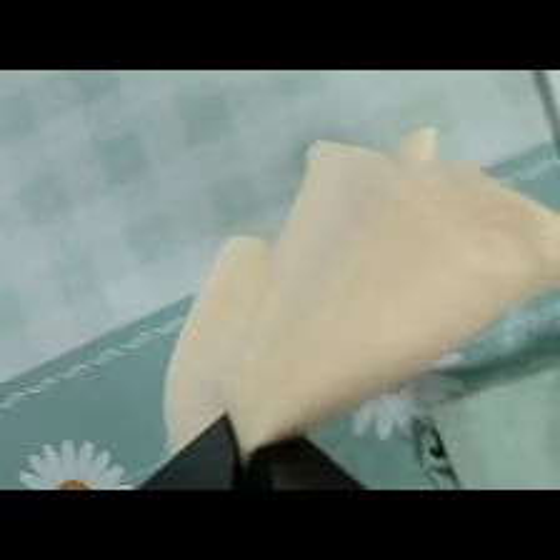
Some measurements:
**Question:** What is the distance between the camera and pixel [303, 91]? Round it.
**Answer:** about 50 centimetres

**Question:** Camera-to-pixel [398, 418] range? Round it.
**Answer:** about 51 centimetres

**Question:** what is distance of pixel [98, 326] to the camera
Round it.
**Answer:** about 55 centimetres

